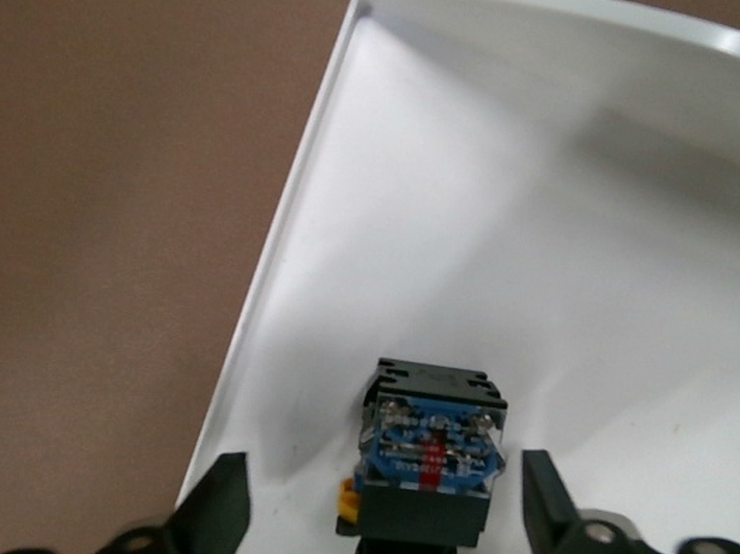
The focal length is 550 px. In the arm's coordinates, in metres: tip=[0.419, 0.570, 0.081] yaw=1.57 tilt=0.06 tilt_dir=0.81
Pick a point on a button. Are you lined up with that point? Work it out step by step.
Button: at (429, 457)
Where the gripper would land: (384, 467)
Offset right in the picture ≈ 0.011 m
Offset up in the picture ≈ 0.017 m
Picture right, in the arm's axes = (cos(yaw), sin(yaw)) = (cos(1.57), sin(1.57)) = (0.001, 1.000)
Picture up, in the arm's axes = (-sin(yaw), cos(yaw)) = (-1.000, 0.001)
Move = offset right × picture right + offset up × picture up = 0.011 × (0.001, 1.000) + 0.017 × (-1.000, 0.001) = (-0.017, 0.011) m
New position = tip + move = (0.419, 0.570) + (-0.017, 0.011) = (0.402, 0.581) m
Length of the move = √((-0.017)² + 0.011²) = 0.02025 m
Lined up (within 0.02 m)? 0.02025 ≥ 0.02, so no
